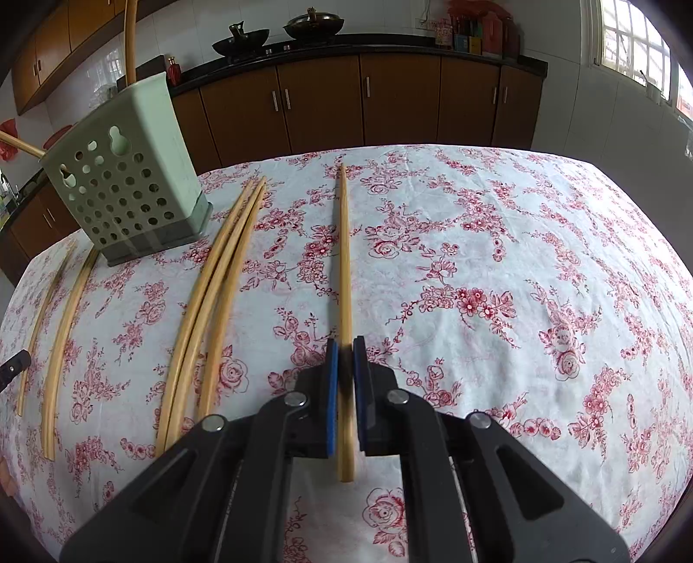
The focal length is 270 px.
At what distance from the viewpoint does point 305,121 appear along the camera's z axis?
1091 mm

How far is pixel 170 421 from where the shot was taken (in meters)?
0.101

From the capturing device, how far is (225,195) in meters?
0.240

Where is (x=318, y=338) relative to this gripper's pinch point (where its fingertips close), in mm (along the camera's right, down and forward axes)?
(-15, -8, 6)

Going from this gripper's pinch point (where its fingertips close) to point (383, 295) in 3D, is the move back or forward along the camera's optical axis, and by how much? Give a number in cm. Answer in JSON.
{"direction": "forward", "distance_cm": 2.1}

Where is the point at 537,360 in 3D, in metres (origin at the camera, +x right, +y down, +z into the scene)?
(0.105, 0.042, 0.113)

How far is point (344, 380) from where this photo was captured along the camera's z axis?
11.3 cm

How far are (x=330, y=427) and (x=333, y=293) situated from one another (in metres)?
0.094

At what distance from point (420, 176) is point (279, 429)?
0.805 feet

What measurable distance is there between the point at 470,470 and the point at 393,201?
198mm

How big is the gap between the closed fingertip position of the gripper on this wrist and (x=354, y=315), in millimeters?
23

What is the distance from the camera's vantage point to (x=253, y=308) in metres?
0.150

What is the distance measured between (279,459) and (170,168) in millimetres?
195

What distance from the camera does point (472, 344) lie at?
0.409 feet

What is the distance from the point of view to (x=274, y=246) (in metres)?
0.183

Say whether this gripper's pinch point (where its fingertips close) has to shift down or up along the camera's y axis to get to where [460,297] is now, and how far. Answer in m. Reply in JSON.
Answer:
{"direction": "up", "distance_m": 0.028}

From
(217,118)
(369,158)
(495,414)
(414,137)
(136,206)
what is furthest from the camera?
(414,137)

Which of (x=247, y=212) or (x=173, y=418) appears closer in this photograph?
(x=173, y=418)

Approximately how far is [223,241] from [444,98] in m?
1.392

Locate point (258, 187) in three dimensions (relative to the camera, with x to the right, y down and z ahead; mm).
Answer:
(-82, -90, 233)

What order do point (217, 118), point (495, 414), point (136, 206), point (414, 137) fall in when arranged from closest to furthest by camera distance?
1. point (495, 414)
2. point (136, 206)
3. point (217, 118)
4. point (414, 137)

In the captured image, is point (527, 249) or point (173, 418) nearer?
point (173, 418)

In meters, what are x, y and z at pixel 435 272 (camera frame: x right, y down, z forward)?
(0.056, -0.006, 0.159)

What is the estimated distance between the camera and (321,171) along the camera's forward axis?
0.252 m

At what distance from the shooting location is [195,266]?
177 millimetres

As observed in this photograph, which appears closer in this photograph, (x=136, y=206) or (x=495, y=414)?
(x=495, y=414)

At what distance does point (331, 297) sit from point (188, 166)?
6.53 inches
